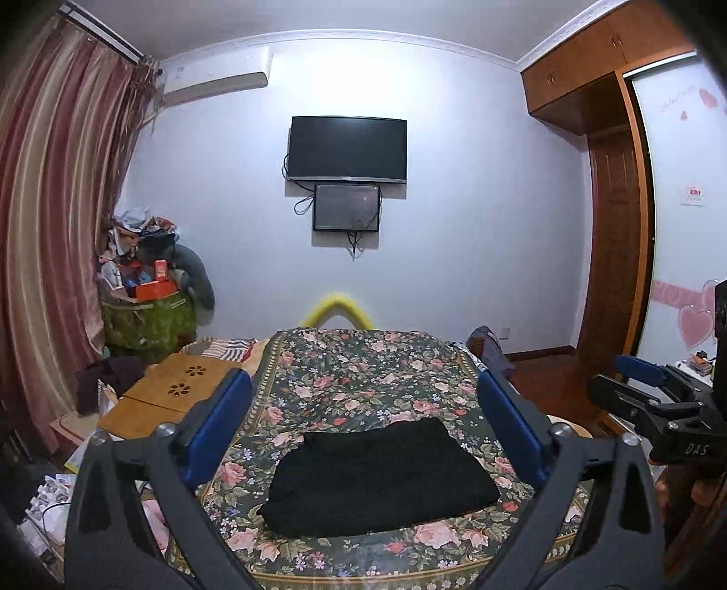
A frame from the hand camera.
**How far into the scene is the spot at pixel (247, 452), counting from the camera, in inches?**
17.6

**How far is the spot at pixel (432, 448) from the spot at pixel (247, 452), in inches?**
13.8

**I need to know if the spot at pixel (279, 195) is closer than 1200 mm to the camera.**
No

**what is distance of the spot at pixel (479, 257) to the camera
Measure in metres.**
1.818

